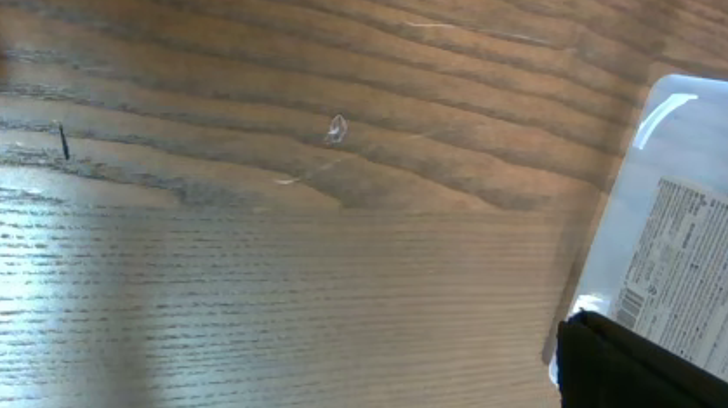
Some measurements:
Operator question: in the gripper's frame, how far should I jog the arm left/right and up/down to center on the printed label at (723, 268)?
Go 16.4cm to the right and 6.2cm down.
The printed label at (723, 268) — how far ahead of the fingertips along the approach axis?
Roughly 9.6cm ahead of the tips.
